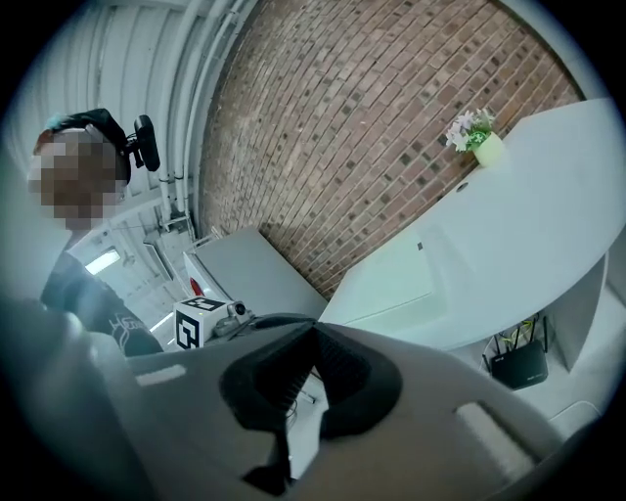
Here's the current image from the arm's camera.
[INFO] range to the spot at <176, 270>: 106.4 centimeters
[INFO] proximity winner the spot at <238, 256> vs the spot at <419, 220>: the spot at <419, 220>
[INFO] point-to-point distance the spot at <176, 270>–the spot at <318, 132>: 155.2 centimeters
[INFO] depth reading for the spot at <290, 135>: 70.9 centimeters
[INFO] depth excess of the spot at <201, 179> over the spot at <318, 132>: 72.8 centimeters
[INFO] depth reading for the spot at <210, 205>: 149.7 centimeters
